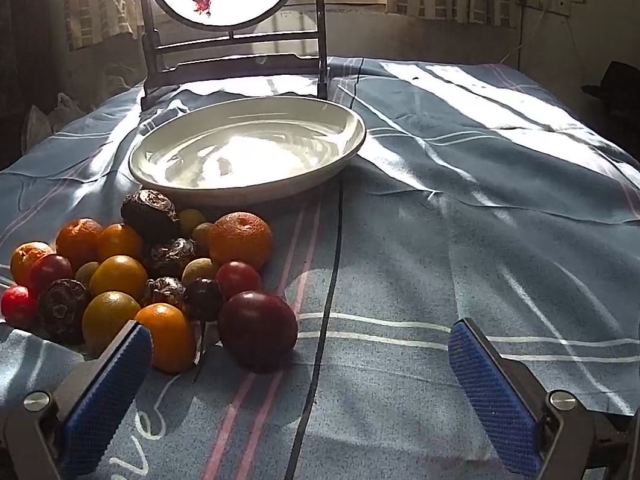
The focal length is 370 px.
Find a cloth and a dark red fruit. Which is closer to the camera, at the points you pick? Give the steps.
Cloth: at (351, 468), depth: about 12.9 cm
Dark red fruit: at (257, 324), depth: about 17.8 cm
Depths: 12.9 < 17.8
Closer to the camera: cloth
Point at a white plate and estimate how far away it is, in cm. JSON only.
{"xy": [237, 152], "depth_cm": 41.2}
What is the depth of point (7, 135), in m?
1.496
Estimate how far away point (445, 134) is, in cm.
44.0
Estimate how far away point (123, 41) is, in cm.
130.3
